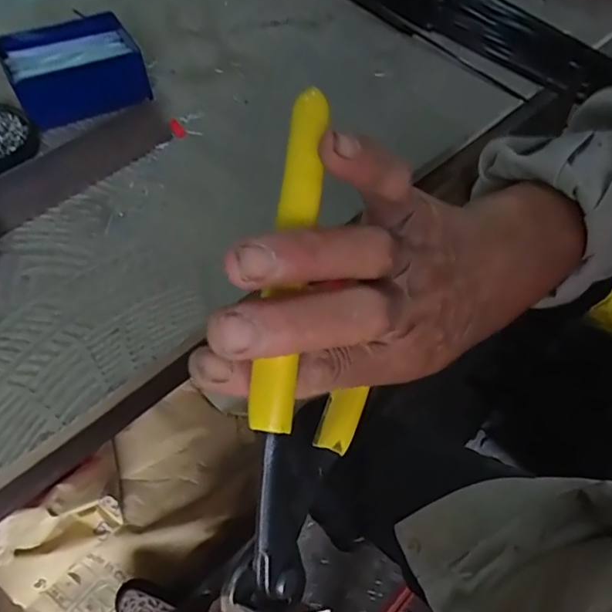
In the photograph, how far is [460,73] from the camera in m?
0.58

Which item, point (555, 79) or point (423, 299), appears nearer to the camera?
point (423, 299)

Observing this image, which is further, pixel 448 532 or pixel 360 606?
pixel 360 606

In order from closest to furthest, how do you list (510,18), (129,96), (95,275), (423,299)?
(423,299)
(95,275)
(129,96)
(510,18)

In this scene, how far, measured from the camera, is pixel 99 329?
1.225 feet

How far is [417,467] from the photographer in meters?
0.52

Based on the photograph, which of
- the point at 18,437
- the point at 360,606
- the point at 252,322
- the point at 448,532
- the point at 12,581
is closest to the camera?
the point at 252,322

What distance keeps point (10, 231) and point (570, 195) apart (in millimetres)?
396

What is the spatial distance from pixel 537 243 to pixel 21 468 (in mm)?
308

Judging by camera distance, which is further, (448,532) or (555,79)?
(555,79)

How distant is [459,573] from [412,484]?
0.324ft

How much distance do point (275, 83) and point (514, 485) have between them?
1.475 ft

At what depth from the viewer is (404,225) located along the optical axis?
19.5 cm

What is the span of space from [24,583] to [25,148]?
69.1 cm

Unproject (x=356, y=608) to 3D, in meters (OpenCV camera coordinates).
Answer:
(0.096, 0.570, 0.963)

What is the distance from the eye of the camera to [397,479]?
534mm

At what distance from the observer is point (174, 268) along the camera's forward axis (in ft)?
1.32

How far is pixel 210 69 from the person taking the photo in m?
0.57

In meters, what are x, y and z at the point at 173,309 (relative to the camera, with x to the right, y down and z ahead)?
(-0.091, 0.004, 0.382)

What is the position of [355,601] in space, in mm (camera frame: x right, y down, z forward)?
(96, 562, 972)

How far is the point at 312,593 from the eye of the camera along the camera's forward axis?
984 mm

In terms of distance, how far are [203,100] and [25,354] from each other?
0.979 feet

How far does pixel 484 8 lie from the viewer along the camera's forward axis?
634 mm
